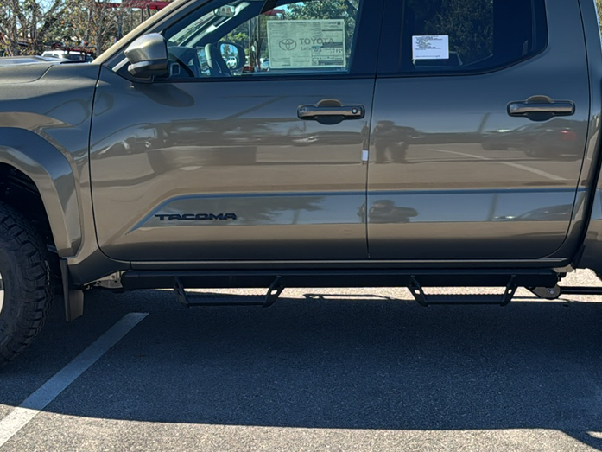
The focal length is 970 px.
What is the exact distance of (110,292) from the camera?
6.33 meters

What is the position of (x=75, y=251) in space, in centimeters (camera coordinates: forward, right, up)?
(466, -105, -12)

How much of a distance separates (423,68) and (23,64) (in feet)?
6.53

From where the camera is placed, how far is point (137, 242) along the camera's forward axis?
4628 millimetres

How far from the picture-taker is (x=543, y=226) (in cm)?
447

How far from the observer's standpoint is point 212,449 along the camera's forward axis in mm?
3893

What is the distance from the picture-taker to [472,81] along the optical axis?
4.40 meters

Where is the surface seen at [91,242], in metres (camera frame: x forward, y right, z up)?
(4.64, -0.97, -0.07)

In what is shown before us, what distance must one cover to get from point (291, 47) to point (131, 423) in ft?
6.05

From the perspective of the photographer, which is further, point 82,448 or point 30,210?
point 30,210

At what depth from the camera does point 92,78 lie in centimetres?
459

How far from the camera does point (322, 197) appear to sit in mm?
4499

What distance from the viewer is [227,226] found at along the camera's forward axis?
455 cm

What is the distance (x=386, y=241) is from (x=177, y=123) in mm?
1111

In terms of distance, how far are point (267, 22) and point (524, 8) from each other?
124cm

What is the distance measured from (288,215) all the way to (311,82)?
0.63 metres

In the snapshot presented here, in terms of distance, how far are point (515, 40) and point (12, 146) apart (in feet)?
7.82

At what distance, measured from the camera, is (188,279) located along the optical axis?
15.4 feet

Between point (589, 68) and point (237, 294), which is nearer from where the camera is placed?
point (589, 68)

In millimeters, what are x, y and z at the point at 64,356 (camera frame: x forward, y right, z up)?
(5171, -1217, -672)
